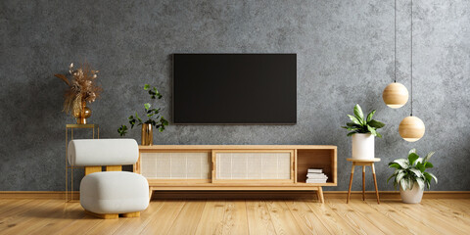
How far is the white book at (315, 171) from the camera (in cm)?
491.0
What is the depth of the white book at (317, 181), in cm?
486.7
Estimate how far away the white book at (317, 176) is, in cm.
487.5
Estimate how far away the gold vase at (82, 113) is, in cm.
493.8
